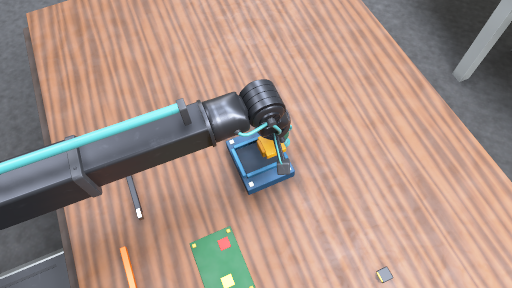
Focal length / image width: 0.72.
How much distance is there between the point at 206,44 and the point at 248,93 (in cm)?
44.5

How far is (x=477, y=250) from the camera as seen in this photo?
733mm

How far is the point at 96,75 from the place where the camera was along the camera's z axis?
3.190 ft

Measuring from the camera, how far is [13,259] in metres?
1.553

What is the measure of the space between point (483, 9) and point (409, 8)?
0.411 meters

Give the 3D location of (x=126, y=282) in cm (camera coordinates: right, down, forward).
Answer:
(-25.2, 27.0, 72.8)

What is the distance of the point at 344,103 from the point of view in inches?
35.62

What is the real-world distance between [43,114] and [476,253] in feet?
3.465

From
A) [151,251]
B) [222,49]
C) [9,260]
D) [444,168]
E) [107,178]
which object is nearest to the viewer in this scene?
[107,178]

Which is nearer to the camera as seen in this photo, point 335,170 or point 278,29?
point 335,170

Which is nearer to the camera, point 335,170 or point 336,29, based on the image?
point 335,170

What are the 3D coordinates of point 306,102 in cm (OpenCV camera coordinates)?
(12.3, -10.1, 91.0)

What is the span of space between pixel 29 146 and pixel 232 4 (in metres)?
1.324

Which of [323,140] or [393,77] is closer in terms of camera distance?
[323,140]

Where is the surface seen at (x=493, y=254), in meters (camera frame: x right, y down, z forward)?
(0.463, 0.215, 0.728)

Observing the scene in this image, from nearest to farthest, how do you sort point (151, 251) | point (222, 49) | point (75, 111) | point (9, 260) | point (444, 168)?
1. point (151, 251)
2. point (444, 168)
3. point (75, 111)
4. point (222, 49)
5. point (9, 260)

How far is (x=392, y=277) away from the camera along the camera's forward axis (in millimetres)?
708

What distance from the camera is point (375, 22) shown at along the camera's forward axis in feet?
3.363

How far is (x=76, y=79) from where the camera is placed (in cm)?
96.8

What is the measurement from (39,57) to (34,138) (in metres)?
0.978

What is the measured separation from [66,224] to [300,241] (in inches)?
20.43

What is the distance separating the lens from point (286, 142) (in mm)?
795

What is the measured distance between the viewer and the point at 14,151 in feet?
5.887
